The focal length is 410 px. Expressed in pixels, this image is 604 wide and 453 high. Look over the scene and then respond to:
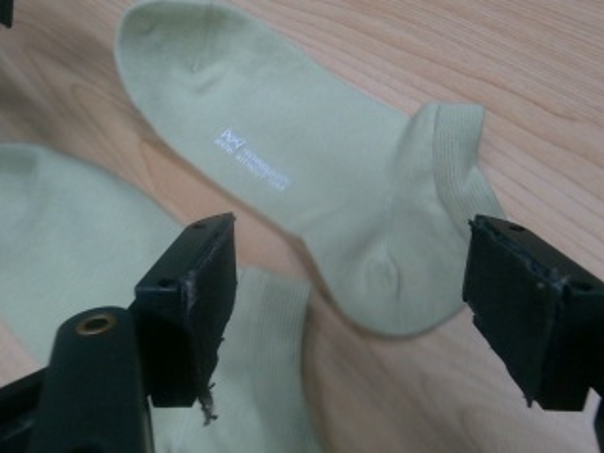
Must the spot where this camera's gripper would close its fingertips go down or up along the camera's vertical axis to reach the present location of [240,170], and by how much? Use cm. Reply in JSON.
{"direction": "up", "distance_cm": 3.1}

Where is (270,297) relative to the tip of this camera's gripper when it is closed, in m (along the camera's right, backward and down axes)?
(-0.022, -0.030, 0.018)

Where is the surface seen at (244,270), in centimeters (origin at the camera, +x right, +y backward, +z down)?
(-2.1, -14.9, 1.6)

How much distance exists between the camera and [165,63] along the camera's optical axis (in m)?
0.207

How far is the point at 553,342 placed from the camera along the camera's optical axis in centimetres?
6.9

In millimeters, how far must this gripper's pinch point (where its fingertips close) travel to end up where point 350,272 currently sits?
47

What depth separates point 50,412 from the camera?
50 millimetres

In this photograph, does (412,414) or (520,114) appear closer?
(412,414)

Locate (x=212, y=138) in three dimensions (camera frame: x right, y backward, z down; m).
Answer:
(-0.041, -0.191, -0.041)

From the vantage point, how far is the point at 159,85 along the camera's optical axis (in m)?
0.207

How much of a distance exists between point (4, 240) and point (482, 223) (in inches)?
7.31

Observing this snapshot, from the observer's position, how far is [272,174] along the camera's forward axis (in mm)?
179

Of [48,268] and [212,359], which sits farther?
[48,268]

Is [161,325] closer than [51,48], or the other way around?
[161,325]

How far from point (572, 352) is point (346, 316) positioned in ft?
0.287

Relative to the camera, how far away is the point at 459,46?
0.201 meters

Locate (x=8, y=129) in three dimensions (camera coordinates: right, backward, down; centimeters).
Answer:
(-14.7, -20.7, -4.9)

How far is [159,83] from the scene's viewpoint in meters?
0.207

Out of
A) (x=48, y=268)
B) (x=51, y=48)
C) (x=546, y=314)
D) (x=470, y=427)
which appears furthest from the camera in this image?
(x=51, y=48)

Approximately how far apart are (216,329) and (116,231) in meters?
0.103

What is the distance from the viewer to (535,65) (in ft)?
0.627

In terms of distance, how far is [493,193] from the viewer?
0.164 meters

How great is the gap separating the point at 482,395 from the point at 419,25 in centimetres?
17.7

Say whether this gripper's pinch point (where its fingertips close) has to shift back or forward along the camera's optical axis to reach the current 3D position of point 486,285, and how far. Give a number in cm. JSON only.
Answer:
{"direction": "back", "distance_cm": 2.1}

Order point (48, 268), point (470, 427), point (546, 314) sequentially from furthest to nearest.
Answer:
point (48, 268) > point (470, 427) > point (546, 314)

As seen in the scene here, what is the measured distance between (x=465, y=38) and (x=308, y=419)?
189mm

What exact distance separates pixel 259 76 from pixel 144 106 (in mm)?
58
